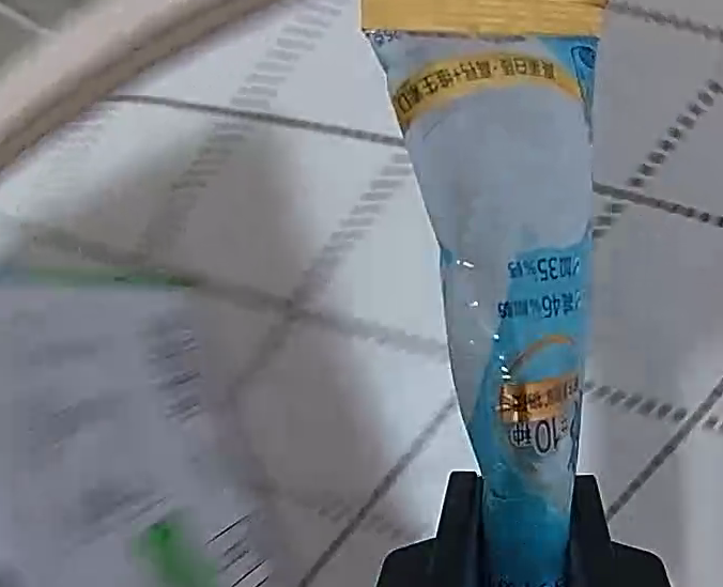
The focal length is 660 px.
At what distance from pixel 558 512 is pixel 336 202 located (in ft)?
0.434

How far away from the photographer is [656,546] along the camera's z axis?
173 mm

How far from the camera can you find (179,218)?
0.225 meters

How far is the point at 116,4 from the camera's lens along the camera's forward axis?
23.8cm

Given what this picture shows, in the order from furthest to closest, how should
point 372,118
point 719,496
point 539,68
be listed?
point 372,118 > point 719,496 > point 539,68

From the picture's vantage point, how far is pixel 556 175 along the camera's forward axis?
0.088 metres

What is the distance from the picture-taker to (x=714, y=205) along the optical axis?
16.8 centimetres

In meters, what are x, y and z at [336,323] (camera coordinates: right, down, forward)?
(-0.008, 0.009, 0.205)

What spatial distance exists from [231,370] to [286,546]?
6.1 centimetres

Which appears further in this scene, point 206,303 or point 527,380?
point 206,303

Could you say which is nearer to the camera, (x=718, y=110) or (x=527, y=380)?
(x=527, y=380)

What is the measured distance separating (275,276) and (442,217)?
0.127 meters

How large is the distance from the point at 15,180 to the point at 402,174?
0.569ft

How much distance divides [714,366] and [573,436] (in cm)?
10.0

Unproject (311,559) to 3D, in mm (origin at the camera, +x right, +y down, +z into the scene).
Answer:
(-20, 87, 207)

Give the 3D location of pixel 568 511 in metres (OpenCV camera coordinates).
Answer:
(0.032, 0.034, 0.096)

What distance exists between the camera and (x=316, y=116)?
0.208 meters

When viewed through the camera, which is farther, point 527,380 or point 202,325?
point 202,325

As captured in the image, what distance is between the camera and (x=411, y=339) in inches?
7.78

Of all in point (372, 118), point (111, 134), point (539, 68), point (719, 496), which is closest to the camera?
point (539, 68)

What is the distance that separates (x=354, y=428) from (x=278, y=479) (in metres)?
0.032

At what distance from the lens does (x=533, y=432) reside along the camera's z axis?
9.2 centimetres

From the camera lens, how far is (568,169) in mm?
89
